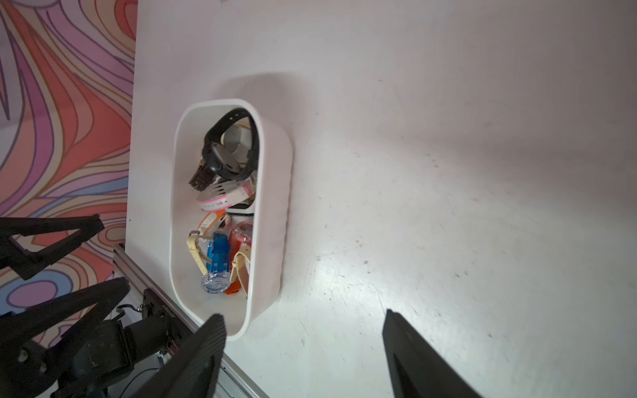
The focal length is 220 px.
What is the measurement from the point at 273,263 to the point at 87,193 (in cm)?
55.6

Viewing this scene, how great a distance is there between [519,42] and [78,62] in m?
0.71

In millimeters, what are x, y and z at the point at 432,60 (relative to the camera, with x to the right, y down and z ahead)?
(105, -110, 190)

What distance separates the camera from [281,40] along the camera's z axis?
27.6cm

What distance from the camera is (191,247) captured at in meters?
0.29

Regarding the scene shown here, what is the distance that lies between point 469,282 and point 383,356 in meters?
0.11

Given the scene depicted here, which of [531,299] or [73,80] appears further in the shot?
[73,80]

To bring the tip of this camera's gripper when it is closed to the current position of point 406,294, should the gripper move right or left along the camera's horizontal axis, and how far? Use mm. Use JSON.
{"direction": "right", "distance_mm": 89}

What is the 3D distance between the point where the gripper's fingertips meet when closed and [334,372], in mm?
202

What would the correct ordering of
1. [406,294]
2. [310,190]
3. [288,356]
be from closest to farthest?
[406,294] < [310,190] < [288,356]

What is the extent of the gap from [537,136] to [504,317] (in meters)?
0.13

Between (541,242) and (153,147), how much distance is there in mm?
593

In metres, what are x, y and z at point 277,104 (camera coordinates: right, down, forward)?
(-0.041, -0.111, 0.282)

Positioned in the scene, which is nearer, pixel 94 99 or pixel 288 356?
pixel 288 356

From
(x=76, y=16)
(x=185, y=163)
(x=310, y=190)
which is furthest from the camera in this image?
(x=76, y=16)

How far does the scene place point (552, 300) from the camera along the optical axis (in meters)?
0.15

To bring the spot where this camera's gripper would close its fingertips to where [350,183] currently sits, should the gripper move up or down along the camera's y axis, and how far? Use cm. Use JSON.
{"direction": "up", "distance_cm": 6.5}

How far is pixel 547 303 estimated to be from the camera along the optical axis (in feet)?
0.51

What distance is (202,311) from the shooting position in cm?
28.7

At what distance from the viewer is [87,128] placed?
1.628 ft

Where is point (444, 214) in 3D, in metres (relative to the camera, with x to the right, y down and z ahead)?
(0.114, 0.012, 0.188)

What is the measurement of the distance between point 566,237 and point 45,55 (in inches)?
30.88

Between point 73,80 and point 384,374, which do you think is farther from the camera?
point 73,80

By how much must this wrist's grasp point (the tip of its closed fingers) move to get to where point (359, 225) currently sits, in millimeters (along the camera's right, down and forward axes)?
(50, -25, 133)

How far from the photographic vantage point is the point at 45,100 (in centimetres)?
44.1

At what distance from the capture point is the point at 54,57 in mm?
434

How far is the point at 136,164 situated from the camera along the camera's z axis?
0.51m
